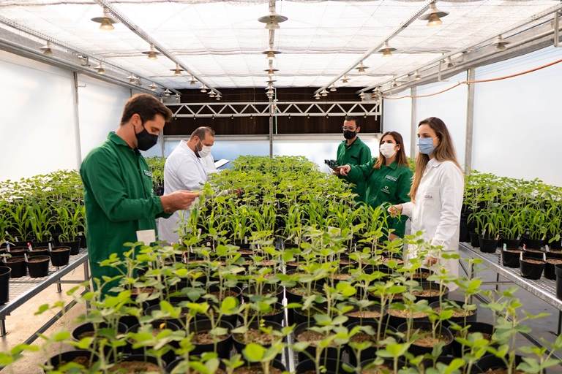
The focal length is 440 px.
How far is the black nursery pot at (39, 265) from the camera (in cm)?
285.9
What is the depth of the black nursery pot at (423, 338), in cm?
165.2
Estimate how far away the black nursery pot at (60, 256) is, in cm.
304.0
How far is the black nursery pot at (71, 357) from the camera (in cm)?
148.0
